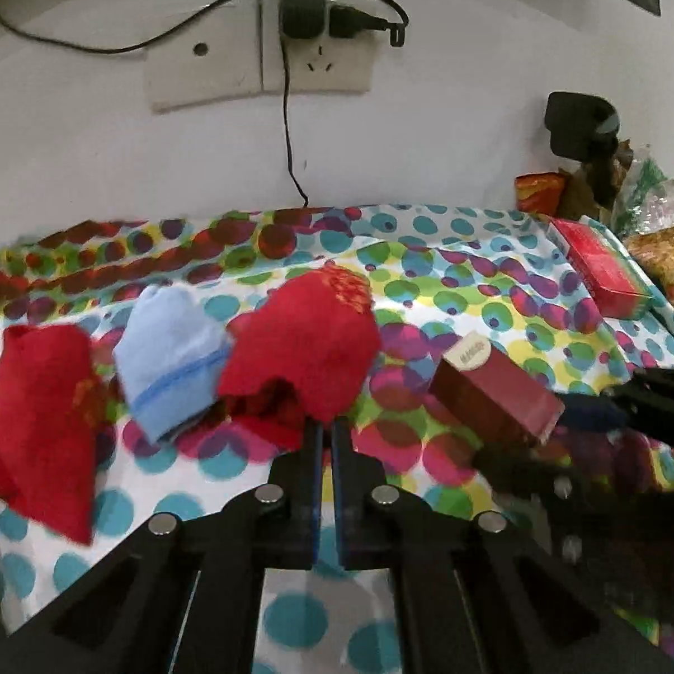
Rotate the picture so its left edge becomes the top. Is the red sock at (301, 344) now below or above the light blue sock at (169, 350)?
below

Is it accurate to tell a viewer of this photo that the light blue sock at (169, 350) sits on the right side of the red sock at (301, 344)?
no

